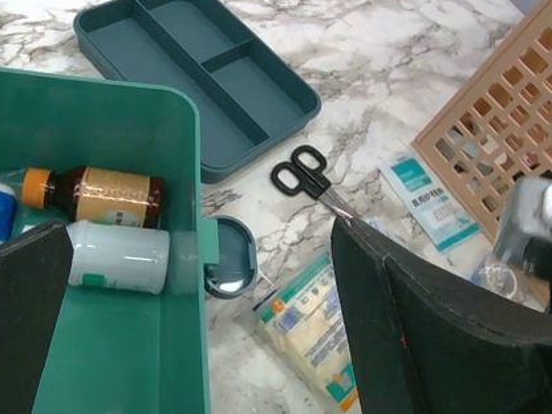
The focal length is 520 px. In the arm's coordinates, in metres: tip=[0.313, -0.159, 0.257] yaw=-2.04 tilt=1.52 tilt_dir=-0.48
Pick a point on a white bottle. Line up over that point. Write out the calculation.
White bottle: at (124, 258)
Where the gripper would land: (126, 408)
Offset right in the picture ≈ -0.015 m
Offset up in the picture ≈ 0.084 m
Picture right, in the arm's axes = (cos(yaw), sin(yaw)) = (cos(-2.04), sin(-2.04)) = (-0.452, -0.892)
Picture up, in the arm's axes = (-sin(yaw), cos(yaw)) = (0.892, -0.452)
Move = offset right · picture right + offset up · picture up = -0.015 · (-0.452, -0.892) + 0.084 · (0.892, -0.452) = (0.082, -0.025) m
New position = tip + move = (0.313, -0.159) + (0.082, -0.025) = (0.395, -0.184) m
Distance to move = √(0.082² + (-0.025)²) = 0.086 m
Already lined up (within 0.02 m)? 0.086 ≥ 0.02, so no
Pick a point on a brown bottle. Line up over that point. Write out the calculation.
Brown bottle: at (104, 197)
Where the gripper would land: (126, 408)
Offset right in the picture ≈ -0.034 m
Offset up in the picture ≈ 0.130 m
Picture right, in the arm's axes = (cos(yaw), sin(yaw)) = (cos(-2.04), sin(-2.04)) = (-0.452, -0.892)
Picture up, in the arm's axes = (-sin(yaw), cos(yaw)) = (0.892, -0.452)
Move = offset right · picture right + offset up · picture up = -0.034 · (-0.452, -0.892) + 0.130 · (0.892, -0.452) = (0.131, -0.028) m
New position = tip + move = (0.313, -0.159) + (0.131, -0.028) = (0.444, -0.187) m
Distance to move = √(0.131² + (-0.028)²) = 0.134 m
Already lined up (within 0.02 m)? 0.134 ≥ 0.02, so no
